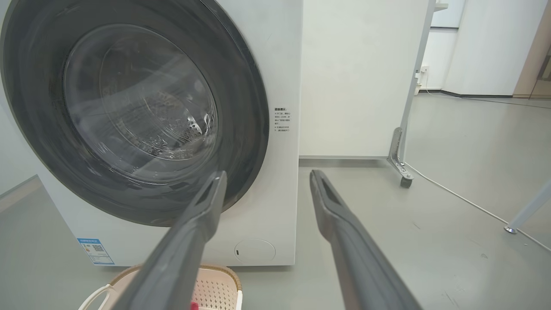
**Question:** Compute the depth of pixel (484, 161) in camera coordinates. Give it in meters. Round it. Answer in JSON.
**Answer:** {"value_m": 1.08}

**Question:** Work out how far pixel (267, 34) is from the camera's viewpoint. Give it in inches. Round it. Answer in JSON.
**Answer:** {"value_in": 13}

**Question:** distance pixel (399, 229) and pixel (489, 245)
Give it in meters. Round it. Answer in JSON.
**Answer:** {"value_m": 0.25}

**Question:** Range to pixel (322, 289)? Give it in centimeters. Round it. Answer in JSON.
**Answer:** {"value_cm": 53}

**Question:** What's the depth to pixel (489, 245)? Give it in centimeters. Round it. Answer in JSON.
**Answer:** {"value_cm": 61}

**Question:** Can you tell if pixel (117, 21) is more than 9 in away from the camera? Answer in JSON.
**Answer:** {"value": true}

